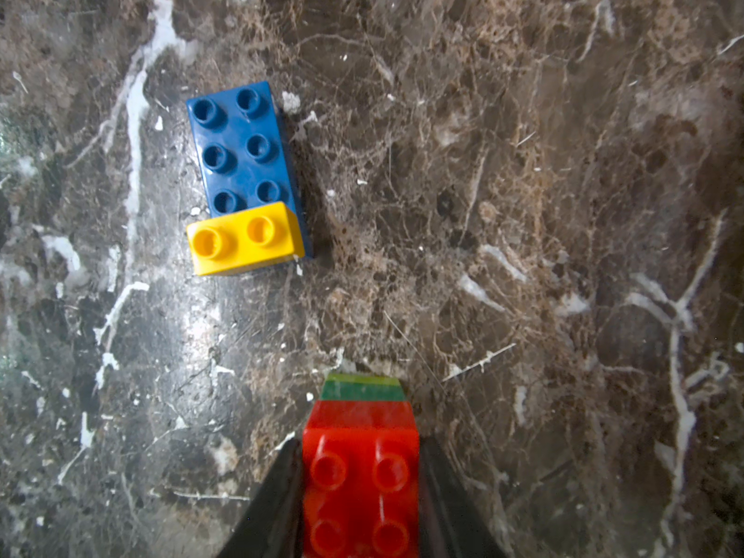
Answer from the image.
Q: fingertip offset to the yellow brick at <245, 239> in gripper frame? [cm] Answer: 3.7 cm to the left, 5.4 cm up and 2.9 cm forward to get there.
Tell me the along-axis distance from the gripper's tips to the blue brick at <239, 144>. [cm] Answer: Roughly 6.2 cm ahead of the tips.
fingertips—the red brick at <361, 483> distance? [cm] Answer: approx 1.3 cm
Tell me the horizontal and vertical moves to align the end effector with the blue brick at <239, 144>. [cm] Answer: Move the gripper 4.7 cm to the left and 7.7 cm up.
